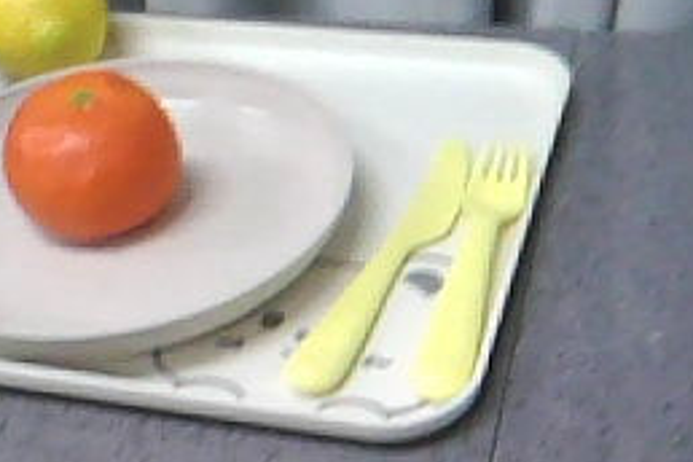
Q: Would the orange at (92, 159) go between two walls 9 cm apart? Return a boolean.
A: true
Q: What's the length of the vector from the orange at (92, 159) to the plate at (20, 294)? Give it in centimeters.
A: ~6.3 cm
